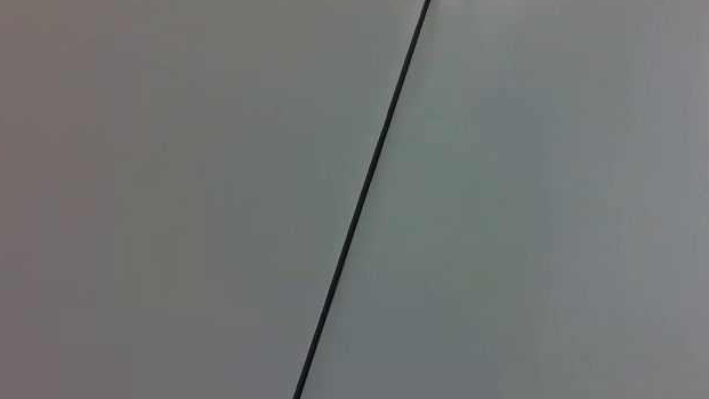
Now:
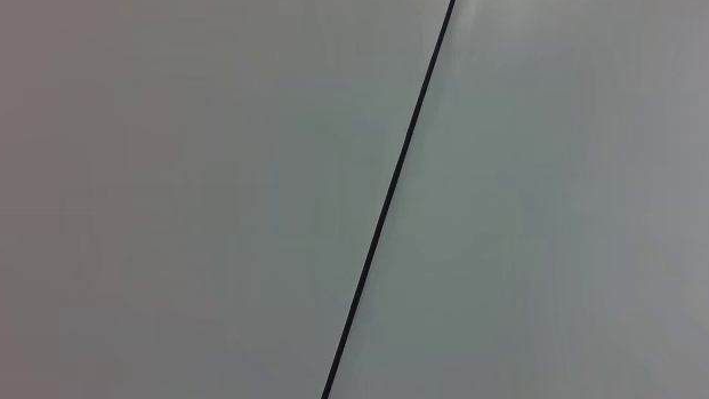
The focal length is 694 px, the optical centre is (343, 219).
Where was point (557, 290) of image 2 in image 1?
[539, 274]
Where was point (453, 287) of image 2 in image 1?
[433, 272]
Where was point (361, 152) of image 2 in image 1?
[339, 134]
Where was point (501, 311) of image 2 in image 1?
[482, 296]
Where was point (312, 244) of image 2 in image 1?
[287, 228]
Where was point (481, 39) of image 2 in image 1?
[462, 19]
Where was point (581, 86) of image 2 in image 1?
[565, 66]
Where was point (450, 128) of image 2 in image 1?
[431, 110]
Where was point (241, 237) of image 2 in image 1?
[213, 221]
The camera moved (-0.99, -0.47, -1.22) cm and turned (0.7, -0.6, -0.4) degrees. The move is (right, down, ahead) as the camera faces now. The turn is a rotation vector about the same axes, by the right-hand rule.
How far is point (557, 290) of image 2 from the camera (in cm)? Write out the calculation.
In image 1: (539, 274)
Lens distortion: small
With the camera's turn undone = (539, 274) rotated by (-0.7, 0.6, 0.4) degrees = (547, 284)
Disparity in x = 547 - 557 = -10 px
Pixels from centre = 547 - 343 = 204 px
Depth = (focal length * move right - pixels from centre * move ahead) / disparity = (694 * (-0.99) - 204 * (-1.22)) / (-10) = (-687.06 - (-248.88)) / (-10) = -438.18 / (-10) = 43.8 cm
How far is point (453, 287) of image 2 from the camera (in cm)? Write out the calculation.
In image 1: (433, 272)
Lens distortion: small
With the camera's turn undone = (433, 272) rotated by (-0.7, 0.6, 0.4) degrees = (440, 281)
Disparity in x = 440 - 453 = -13 px
Pixels from centre = 440 - 343 = 97 px
Depth = (focal length * move right - pixels from centre * move ahead) / disparity = (694 * (-0.99) - 97 * (-1.22)) / (-13) = (-687.06 - (-118.34)) / (-13) = -568.72 / (-13) = 43.7 cm
